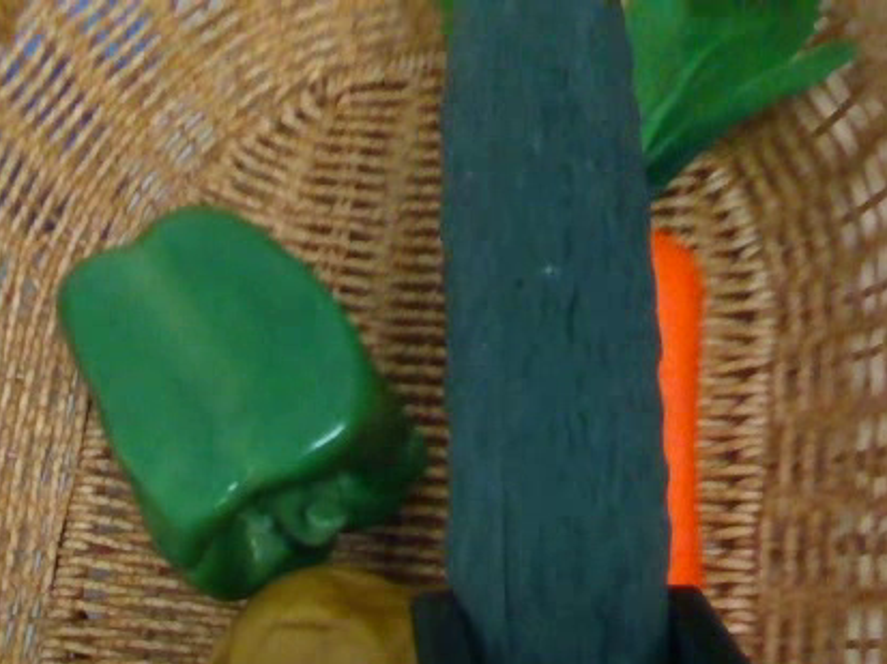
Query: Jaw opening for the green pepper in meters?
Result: Something like 0.057 meters.
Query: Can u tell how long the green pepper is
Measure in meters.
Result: around 0.082 meters
